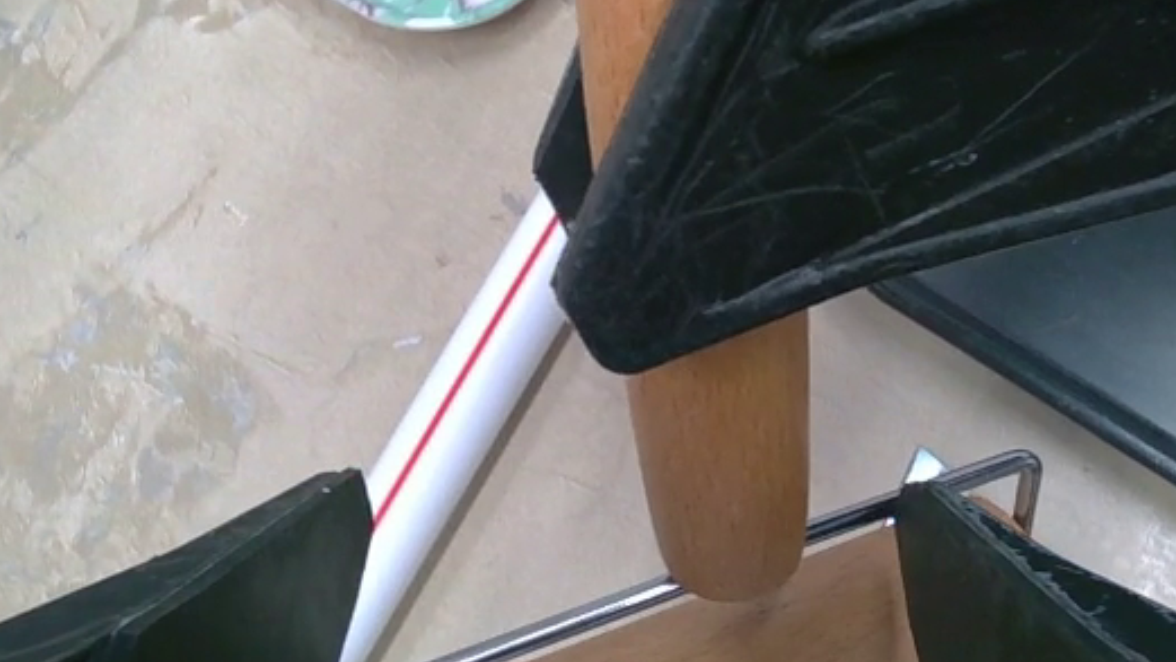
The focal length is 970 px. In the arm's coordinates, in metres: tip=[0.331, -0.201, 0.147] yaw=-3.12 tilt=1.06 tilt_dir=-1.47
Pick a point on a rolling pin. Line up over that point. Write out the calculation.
Rolling pin: pixel (716, 403)
Spot straight below the gripper: (713, 526)
Gap right in the picture ~ 0.018 m
Gap up in the picture ~ 0.009 m
Picture right, in the arm's axes = (cos(yaw), sin(yaw)) = (cos(-3.12), sin(-3.12)) = (-1.000, -0.022)
Picture up, in the arm's axes = (-sin(yaw), cos(yaw)) = (0.022, -1.000)
Move = gap right * picture right + gap up * picture up = 0.018 * (-1.000, -0.022) + 0.009 * (0.022, -1.000) = (-0.018, -0.009) m
Goal = tip + move = (0.331, -0.201) + (-0.018, -0.009) = (0.313, -0.210) m
Distance to move = sqrt((-0.018)**2 + (-0.009)**2) = 0.02012 m
Already lined up (within 0.02 m)? 0.02012 >= 0.02, so no
